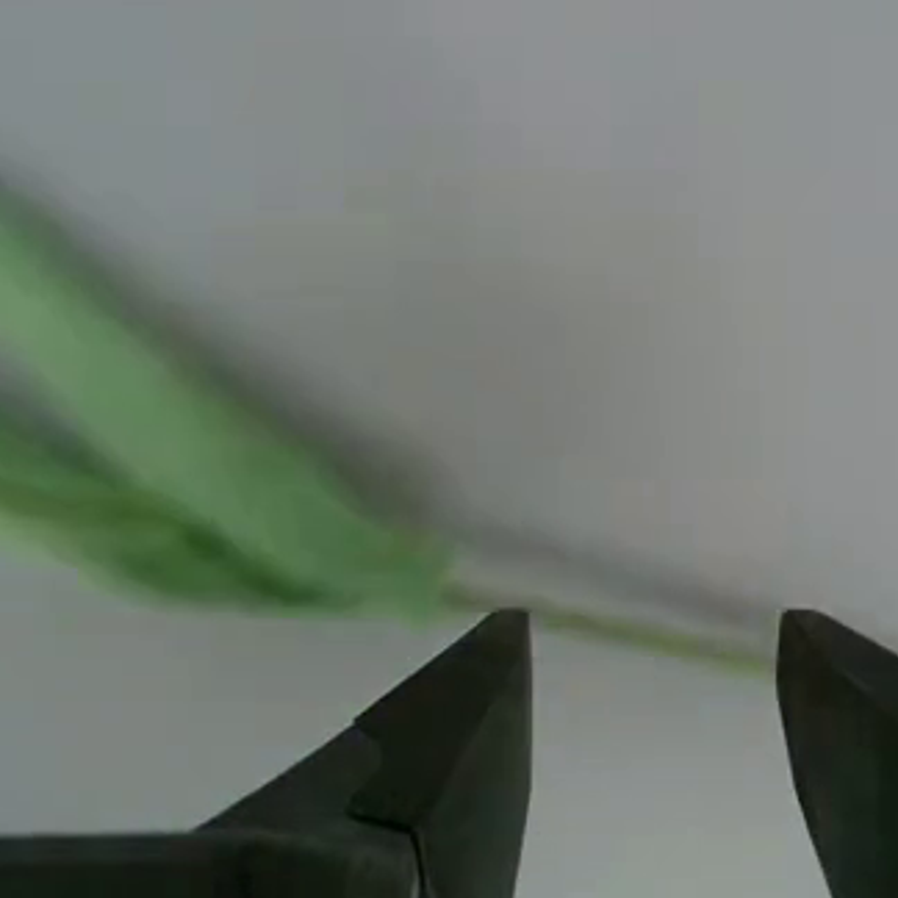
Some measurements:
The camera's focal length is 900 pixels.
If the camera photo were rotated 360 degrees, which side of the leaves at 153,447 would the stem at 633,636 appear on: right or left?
Right.
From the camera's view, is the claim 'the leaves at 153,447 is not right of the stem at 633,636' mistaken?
No.
